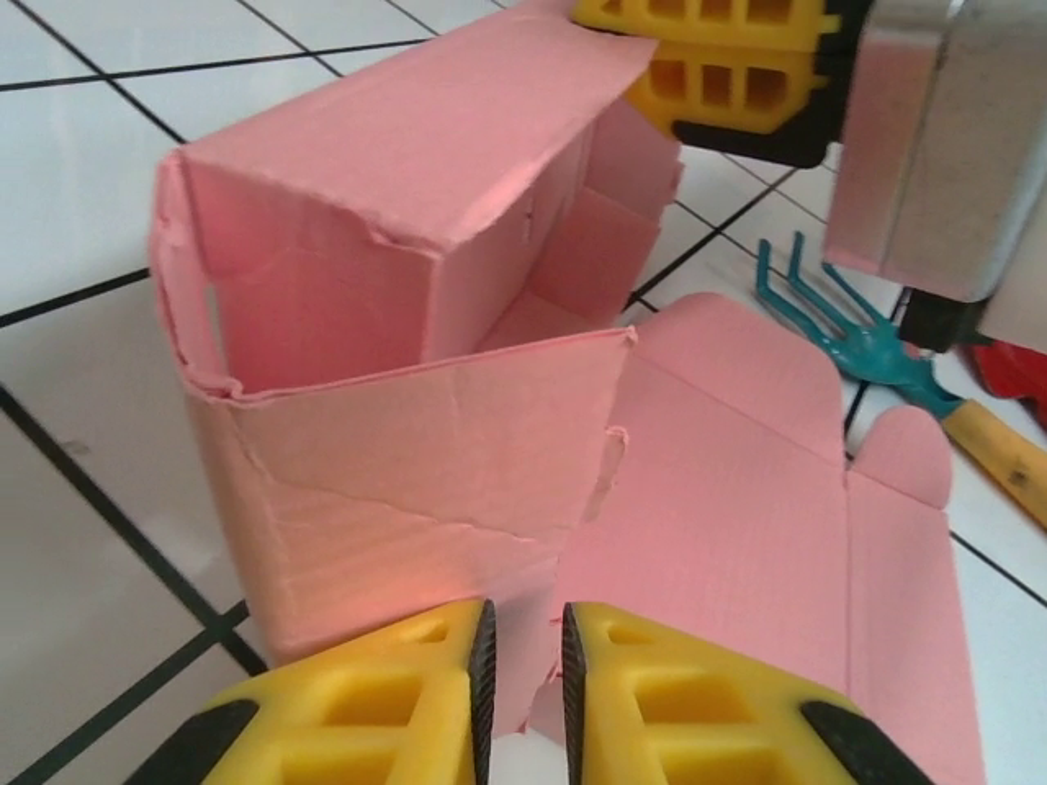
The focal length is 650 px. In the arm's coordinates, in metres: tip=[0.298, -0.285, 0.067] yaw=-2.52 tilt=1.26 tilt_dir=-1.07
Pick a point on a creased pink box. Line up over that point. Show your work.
Creased pink box: pixel (409, 426)
Going straight down, the gripper lands at: (530, 631)
Offset right in the picture ≈ -0.027 m
Offset up in the picture ≈ 0.002 m
Picture right, in the arm's axes = (cos(yaw), sin(yaw)) = (cos(-2.52), sin(-2.52)) = (-0.813, -0.582)
Picture up, in the arm's axes = (-sin(yaw), cos(yaw)) = (0.582, -0.813)
Move = offset right × picture right + offset up × picture up = -0.027 × (-0.813, -0.582) + 0.002 × (0.582, -0.813) = (0.023, 0.014) m
Target = tip + move = (0.298, -0.285) + (0.023, 0.014) = (0.321, -0.271) m
Length of the move = √(0.023² + 0.014²) = 0.027 m
Already lined up (within 0.02 m)? 0.027 ≥ 0.02, so no
